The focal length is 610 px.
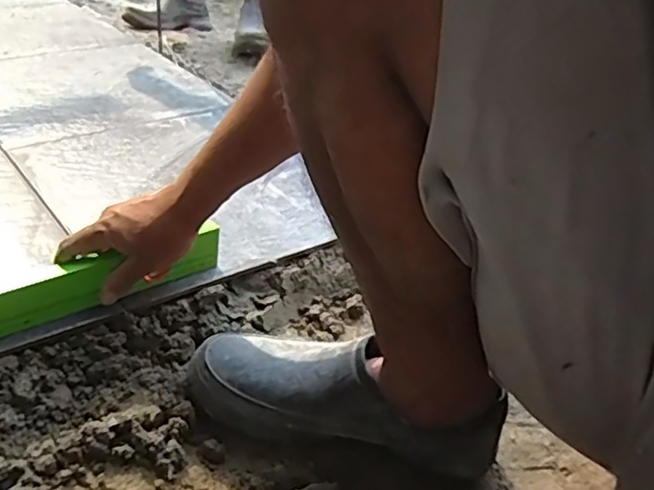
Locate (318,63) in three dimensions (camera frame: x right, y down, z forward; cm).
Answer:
(-0.5, -7.9, 27.1)

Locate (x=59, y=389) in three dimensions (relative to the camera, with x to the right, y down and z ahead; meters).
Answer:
(-0.235, 0.126, 0.502)

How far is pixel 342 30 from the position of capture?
25.7 centimetres

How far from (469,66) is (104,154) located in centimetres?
68.3

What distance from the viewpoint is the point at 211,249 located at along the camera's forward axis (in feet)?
2.031

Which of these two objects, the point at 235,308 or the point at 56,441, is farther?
the point at 235,308

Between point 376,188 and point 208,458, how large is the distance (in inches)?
11.88

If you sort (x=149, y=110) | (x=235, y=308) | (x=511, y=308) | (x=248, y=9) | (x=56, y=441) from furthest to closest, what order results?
(x=248, y=9)
(x=149, y=110)
(x=235, y=308)
(x=56, y=441)
(x=511, y=308)

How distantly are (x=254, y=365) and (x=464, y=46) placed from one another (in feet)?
1.138

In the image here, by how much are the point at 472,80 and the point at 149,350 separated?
1.346 feet

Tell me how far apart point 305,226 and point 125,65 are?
64.6cm

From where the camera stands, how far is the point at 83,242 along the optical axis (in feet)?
1.693

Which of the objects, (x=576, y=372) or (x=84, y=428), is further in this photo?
(x=84, y=428)

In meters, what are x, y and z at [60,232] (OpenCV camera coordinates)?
(-0.295, -0.015, 0.642)

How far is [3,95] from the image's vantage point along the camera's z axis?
954mm

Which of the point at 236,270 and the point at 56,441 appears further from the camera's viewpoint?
the point at 236,270

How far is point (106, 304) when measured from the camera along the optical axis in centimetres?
54.6

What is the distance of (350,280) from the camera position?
2.287ft

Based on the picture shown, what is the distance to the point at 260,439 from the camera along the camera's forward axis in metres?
0.506

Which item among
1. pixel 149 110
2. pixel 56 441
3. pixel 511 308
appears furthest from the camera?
pixel 149 110

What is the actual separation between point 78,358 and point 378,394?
0.266 metres

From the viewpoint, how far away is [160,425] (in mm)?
480

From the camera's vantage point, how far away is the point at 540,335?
334 mm
